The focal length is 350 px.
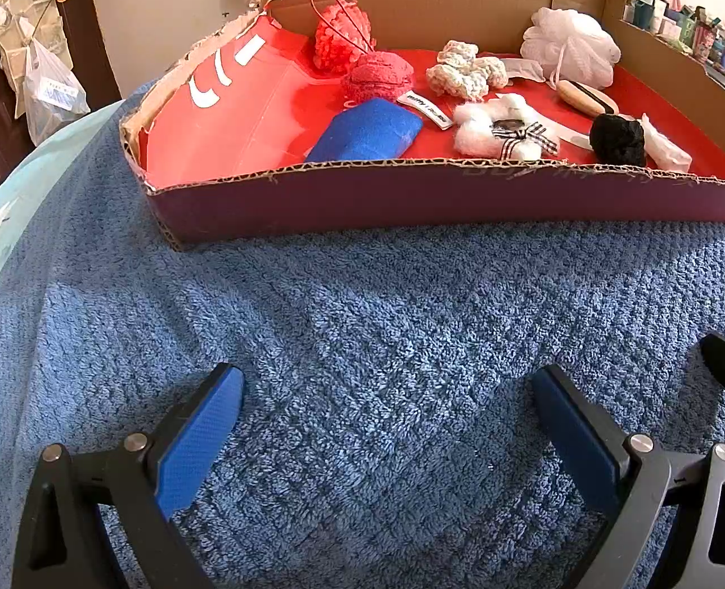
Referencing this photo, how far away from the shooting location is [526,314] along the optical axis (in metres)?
0.112

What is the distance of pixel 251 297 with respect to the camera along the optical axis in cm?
12.2

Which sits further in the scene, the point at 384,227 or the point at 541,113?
the point at 541,113

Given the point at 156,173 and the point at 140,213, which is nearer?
the point at 156,173

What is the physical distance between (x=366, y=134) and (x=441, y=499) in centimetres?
14.5

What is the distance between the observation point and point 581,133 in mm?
175

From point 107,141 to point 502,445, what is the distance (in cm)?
35.6

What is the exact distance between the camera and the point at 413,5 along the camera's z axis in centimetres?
23.5

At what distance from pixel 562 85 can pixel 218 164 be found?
0.803ft

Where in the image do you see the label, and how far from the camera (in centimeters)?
(426, 108), 17.3 centimeters

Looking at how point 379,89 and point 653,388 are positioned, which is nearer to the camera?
point 653,388

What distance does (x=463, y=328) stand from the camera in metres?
0.111

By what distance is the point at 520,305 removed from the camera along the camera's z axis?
11.4cm

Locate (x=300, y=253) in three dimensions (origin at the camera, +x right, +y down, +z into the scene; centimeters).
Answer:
(-2.4, -1.5, 13.1)

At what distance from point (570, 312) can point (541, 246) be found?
31 millimetres

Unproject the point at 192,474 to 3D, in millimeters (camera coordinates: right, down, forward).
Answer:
(-43, 46, 72)

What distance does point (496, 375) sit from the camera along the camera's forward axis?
3.99 inches

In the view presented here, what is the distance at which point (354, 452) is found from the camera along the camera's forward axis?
9.2 centimetres
